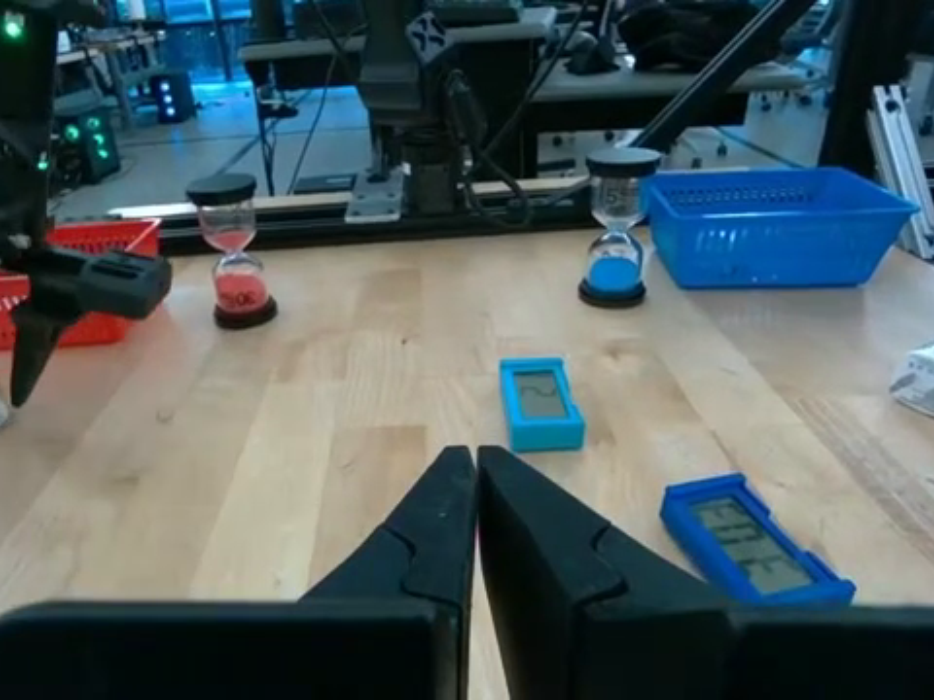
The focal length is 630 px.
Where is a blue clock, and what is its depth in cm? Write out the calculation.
Pixel: (541, 409)
Edge pixels: (504, 407), (572, 402)
Apparent size = sqrt((572 - 504)**2 + (407 - 402)**2) = 68 px
True size ~ 3.4 cm
Distance = focal length * true size / apparent size = 630 * 3.4 / 68 = 31.5 cm
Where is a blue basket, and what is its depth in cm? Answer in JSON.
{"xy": [757, 226], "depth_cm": 41.3}
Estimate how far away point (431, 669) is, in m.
0.036
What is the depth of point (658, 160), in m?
0.393
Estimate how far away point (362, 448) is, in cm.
31.8
